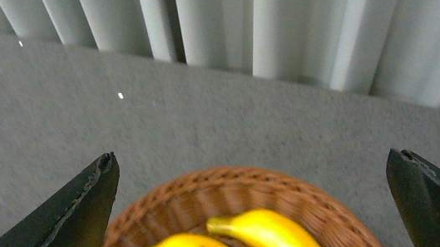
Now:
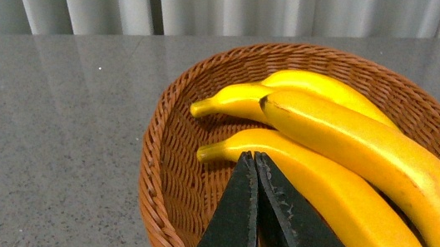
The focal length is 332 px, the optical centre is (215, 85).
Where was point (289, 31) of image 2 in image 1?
[336, 83]
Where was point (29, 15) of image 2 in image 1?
[55, 25]
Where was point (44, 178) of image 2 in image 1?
out of view
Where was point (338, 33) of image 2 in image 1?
[408, 95]
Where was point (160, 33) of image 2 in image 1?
[184, 59]
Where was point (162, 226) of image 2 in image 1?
out of view
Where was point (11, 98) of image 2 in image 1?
[3, 149]
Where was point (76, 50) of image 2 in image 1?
[88, 78]
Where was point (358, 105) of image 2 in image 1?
out of view
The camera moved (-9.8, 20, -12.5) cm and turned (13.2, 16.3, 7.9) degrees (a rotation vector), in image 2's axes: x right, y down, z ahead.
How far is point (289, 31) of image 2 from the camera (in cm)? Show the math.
In image 1: (336, 83)
Lens distortion: small
With the camera's turn undone = (336, 83) rotated by (-13.2, -16.3, -7.9) degrees = (242, 149)
Parallax in y = 149 − 31 = 118 px
Pixels from centre = 149 − 85 = 64 px
Depth = (focal length × move down − pixels from centre × move ahead) / parallax = (332 × 20 − 64 × (-12.5)) / 118 = (6640 − (-800)) / 118 = 7440 / 118 = 63.1 cm
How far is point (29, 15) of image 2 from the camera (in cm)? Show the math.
In image 1: (55, 25)
Lens distortion: small
With the camera's turn undone = (55, 25) rotated by (-13.2, -16.3, -7.9) degrees = (-85, 133)
Parallax in y = 133 − 15 = 118 px
Pixels from centre = 133 − 85 = 48 px
Depth = (focal length × move down − pixels from centre × move ahead) / parallax = (332 × 20 − 48 × (-12.5)) / 118 = (6640 − (-600)) / 118 = 7240 / 118 = 61.4 cm
